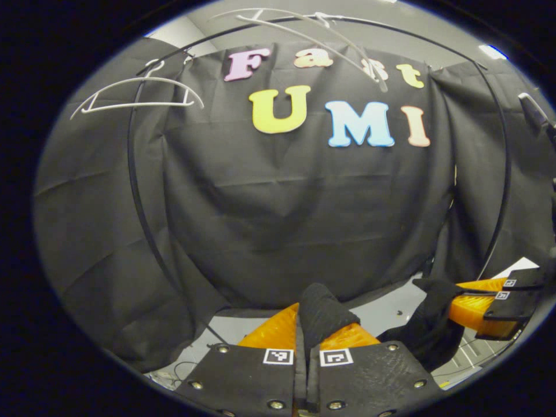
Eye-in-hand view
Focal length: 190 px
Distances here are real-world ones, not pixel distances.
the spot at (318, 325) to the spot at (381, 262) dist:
98.6cm
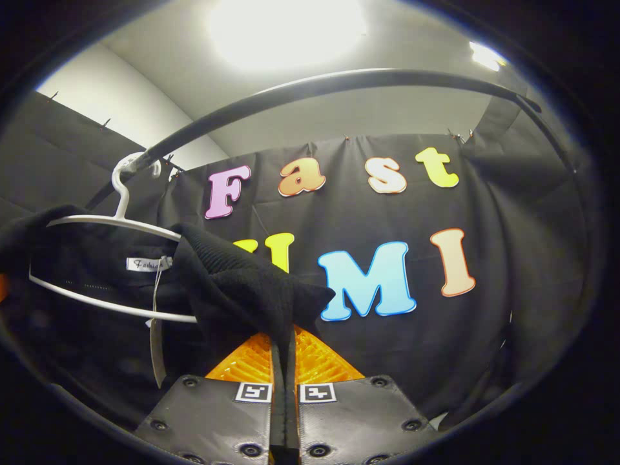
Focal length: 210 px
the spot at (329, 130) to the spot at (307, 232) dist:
212.9cm
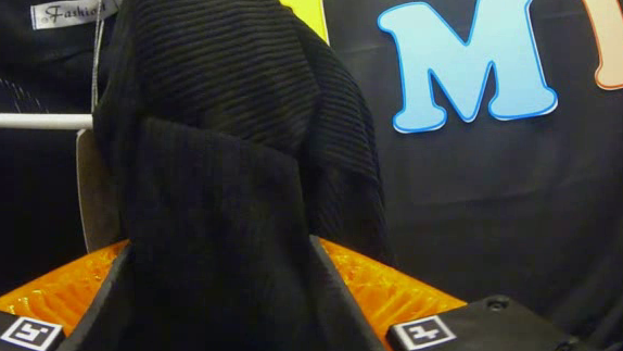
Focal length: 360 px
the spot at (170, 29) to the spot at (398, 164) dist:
63.1cm
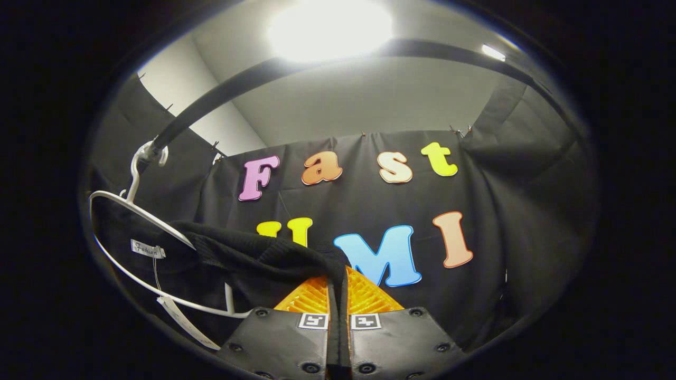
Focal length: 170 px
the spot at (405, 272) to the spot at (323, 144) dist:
92.7cm
